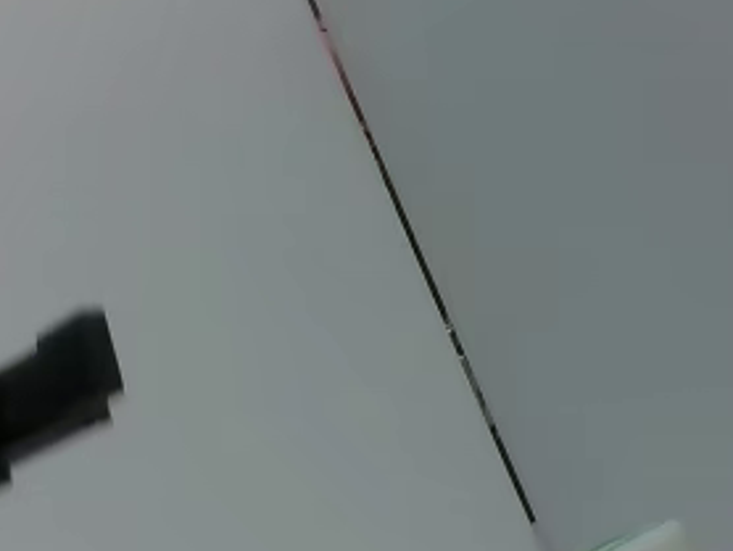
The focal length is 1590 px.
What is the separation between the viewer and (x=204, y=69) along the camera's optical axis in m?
0.913

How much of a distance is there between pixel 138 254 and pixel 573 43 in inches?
10.90

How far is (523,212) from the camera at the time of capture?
830 mm

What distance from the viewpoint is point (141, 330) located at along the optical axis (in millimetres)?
872

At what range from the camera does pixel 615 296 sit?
78.4 centimetres

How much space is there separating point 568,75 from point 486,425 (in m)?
0.263

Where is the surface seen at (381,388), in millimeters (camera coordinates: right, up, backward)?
(8, -66, -919)

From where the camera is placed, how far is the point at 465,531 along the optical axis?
92.2cm

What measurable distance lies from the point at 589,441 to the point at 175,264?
0.247m

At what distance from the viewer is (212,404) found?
34.62 inches

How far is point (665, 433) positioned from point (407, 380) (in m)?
0.187

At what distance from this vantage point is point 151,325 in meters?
0.875

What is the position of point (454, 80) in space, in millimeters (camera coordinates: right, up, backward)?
(46, 102, -841)

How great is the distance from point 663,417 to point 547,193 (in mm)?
127

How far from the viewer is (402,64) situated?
0.885 metres

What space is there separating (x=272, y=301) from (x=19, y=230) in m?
0.144

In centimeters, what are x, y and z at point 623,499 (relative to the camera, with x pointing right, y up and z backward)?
(13.8, -12.0, -84.6)

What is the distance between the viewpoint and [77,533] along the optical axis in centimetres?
84.0
